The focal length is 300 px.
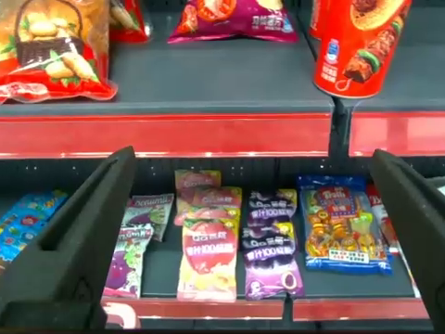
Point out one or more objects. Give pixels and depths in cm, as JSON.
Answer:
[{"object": "candy packets", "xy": [260, 246], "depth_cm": 61.6}]

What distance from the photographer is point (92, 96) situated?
0.285m

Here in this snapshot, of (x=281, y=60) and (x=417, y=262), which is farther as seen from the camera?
(x=281, y=60)

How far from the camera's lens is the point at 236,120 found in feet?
0.870

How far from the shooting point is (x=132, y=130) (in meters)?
0.275

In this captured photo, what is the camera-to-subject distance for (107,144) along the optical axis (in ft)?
0.928

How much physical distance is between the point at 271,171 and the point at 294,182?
0.065 meters

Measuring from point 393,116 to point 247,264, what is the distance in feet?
1.370

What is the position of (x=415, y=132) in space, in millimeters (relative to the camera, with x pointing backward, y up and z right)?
(-260, 30, 171)

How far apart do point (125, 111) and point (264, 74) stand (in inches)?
5.59

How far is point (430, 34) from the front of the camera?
377mm

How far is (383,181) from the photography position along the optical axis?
0.372ft

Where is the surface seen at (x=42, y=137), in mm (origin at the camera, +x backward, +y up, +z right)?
(-287, 27, -168)

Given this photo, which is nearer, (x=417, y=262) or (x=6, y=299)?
(x=6, y=299)

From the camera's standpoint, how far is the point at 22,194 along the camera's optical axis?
78.3 cm

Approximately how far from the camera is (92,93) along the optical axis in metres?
0.284

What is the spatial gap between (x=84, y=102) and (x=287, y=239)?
0.477 m

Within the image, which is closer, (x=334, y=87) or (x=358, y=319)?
(x=334, y=87)
